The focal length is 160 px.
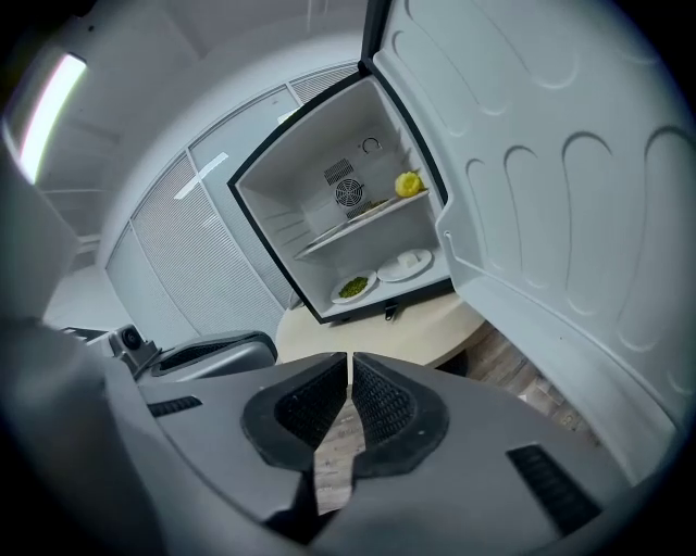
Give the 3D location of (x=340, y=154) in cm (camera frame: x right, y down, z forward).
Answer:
(-2.6, -35.2, 42.4)

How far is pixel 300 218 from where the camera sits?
0.514 m

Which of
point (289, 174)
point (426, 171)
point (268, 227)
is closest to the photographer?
point (426, 171)

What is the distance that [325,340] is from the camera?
0.432 meters

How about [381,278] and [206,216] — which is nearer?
[381,278]

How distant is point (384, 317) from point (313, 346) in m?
0.212

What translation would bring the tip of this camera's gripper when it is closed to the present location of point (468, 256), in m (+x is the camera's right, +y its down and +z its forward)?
(0.177, -0.077, 0.099)

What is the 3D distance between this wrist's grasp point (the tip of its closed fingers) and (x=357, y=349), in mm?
268

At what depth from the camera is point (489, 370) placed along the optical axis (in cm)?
63.2

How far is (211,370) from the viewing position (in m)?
0.060

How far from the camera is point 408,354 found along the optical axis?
27.0 cm

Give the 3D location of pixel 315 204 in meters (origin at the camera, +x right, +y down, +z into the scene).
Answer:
(-0.111, -0.226, 0.511)

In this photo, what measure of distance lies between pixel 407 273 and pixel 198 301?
2.098 m

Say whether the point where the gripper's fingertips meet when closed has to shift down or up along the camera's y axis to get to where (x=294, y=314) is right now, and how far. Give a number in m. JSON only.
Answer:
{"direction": "down", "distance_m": 0.131}

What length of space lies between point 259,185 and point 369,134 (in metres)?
0.331

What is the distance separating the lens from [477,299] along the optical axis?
0.637ft

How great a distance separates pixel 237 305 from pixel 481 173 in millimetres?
1881

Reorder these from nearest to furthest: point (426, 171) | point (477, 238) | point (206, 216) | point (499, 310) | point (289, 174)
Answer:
point (499, 310)
point (477, 238)
point (426, 171)
point (289, 174)
point (206, 216)

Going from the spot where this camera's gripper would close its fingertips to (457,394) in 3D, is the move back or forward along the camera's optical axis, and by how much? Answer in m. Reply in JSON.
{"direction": "back", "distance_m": 0.057}

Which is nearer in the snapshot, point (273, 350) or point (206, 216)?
point (273, 350)

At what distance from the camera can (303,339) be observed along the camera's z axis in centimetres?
48.9

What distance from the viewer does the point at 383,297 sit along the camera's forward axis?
38.0 centimetres

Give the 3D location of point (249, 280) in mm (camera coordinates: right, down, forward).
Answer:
(-929, 68, 1387)

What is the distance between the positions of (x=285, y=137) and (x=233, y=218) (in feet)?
4.397

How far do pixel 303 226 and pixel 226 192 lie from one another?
1.272 metres

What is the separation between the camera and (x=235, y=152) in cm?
109.0
